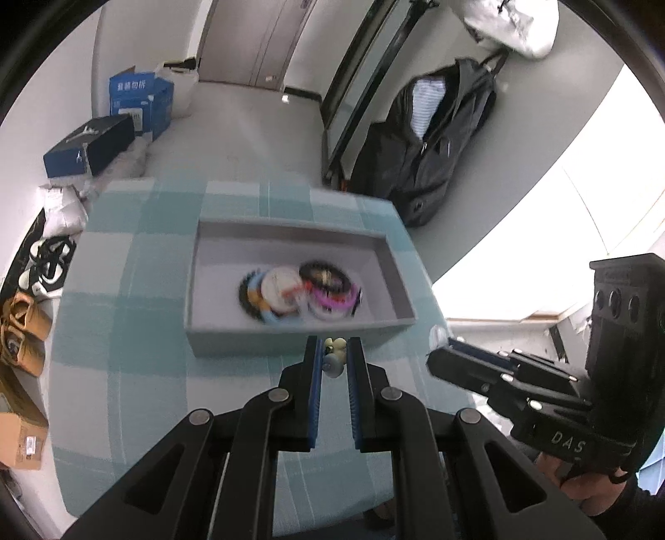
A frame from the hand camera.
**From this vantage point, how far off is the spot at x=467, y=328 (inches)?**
roughly 34.8 in

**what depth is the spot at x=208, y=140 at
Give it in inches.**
roughly 41.1 in

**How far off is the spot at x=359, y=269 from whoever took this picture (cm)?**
roughly 29.3 cm

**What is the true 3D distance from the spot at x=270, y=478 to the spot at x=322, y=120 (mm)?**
roughly 2055 mm

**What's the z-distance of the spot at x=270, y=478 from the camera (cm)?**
roughly 5.0 cm

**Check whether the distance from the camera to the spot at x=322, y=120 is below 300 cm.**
yes

